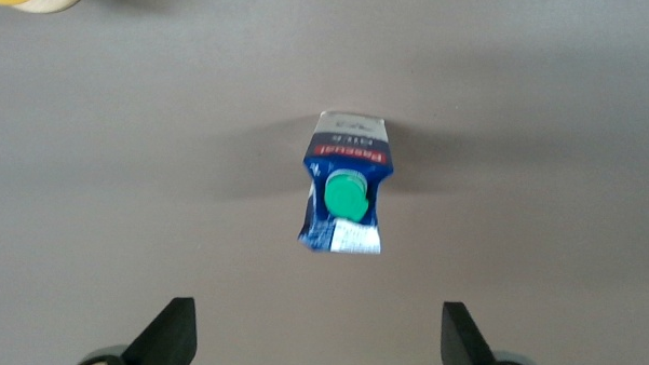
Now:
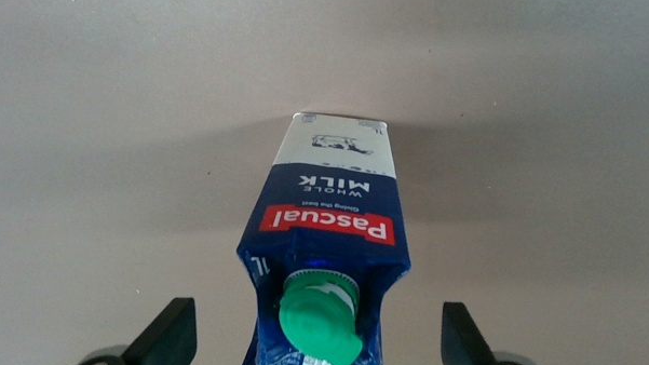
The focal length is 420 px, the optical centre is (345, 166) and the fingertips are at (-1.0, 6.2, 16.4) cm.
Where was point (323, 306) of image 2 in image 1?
[348, 187]
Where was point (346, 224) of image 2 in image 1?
[359, 153]
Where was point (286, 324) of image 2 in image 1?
[328, 198]
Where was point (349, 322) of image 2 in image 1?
[361, 195]
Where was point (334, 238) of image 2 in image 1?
[353, 158]
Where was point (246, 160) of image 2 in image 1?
[287, 144]
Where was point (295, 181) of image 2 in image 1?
[329, 138]
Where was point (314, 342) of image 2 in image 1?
[343, 207]
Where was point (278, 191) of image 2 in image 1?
[320, 141]
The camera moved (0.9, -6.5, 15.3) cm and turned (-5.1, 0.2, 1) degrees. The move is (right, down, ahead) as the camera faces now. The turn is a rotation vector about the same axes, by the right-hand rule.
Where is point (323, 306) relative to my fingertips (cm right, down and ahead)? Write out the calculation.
Match in image 1: (348, 187)
Lens distortion: small
Without the rotation = (348, 187) rotated by (5.1, -0.2, -1) degrees = (347, 150)
Disparity in y = 150 - 306 = -156 px
Pixels from centre = 150 - 166 = -16 px
Depth = (focal length * move down - pixels from centre * move ahead) / disparity = (420 * (-6.5) - (-16) * 15.3) / (-156) = (-2730 - (-244.8)) / (-156) = -2485.2 / (-156) = 15.9 cm
Right of the camera = (x - centre x) * depth / focal length = (323 - 345) * 15.9 / 420 = -0.8 cm
Down from the camera = (y - centre y) * depth / focal length = (306 - 166) * 15.9 / 420 = 5.3 cm
From the fingertips = (right, down, depth) - fingertips = (-0.8, 5.3, 15.9) - (-1.0, 6.2, 16.4) = (0.2, -0.9, -0.5) cm
If I closed now, would that point be between the fingertips? yes
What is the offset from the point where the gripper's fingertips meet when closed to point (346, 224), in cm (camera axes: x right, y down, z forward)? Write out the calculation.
Match in image 1: (359, 153)
Lens distortion: small
Without the rotation = (359, 153) rotated by (5.1, -0.2, -1) degrees = (357, 115)
Disparity in y = 115 - 224 = -109 px
Pixels from centre = 115 - 166 = -51 px
Depth = (focal length * move down - pixels from centre * move ahead) / disparity = (420 * (-6.5) - (-51) * 15.3) / (-109) = (-2730 - (-780.3)) / (-109) = -1949.7 / (-109) = 17.9 cm
Right of the camera = (x - centre x) * depth / focal length = (346 - 345) * 17.9 / 420 = 0.0 cm
Down from the camera = (y - centre y) * depth / focal length = (224 - 166) * 17.9 / 420 = 2.5 cm
From the fingertips = (right, down, depth) - fingertips = (0.0, 2.5, 17.9) - (-1.0, 6.2, 16.4) = (1.0, -3.7, 1.5) cm
If I closed now, would that point be between the fingertips? no
